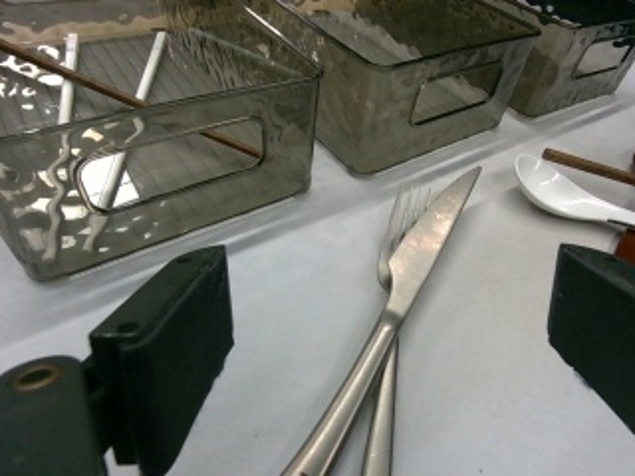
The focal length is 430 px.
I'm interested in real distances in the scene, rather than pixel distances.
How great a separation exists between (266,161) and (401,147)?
0.10 metres

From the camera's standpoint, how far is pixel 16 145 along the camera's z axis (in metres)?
0.16

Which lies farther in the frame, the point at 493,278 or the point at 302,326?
the point at 493,278

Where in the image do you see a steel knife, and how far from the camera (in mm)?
(411,268), 210 mm

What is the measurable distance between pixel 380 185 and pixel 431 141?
0.177 ft

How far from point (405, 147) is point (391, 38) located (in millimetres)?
198

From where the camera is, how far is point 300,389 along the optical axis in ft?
0.59

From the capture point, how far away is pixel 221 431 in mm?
168

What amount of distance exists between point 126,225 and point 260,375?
0.313 ft

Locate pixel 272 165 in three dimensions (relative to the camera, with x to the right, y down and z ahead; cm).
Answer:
(-2.3, -3.9, 23.5)

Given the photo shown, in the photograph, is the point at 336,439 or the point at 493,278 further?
the point at 493,278

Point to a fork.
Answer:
(403, 203)

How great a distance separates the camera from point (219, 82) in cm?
34.0

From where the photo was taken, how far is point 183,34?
1.237 ft

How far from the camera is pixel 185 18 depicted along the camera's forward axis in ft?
1.20

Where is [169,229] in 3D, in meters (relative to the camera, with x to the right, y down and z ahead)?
(-0.074, -0.005, 0.226)

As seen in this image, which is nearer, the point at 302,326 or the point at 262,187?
the point at 302,326

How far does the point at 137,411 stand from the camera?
0.221 ft

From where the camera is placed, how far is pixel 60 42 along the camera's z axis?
372 mm
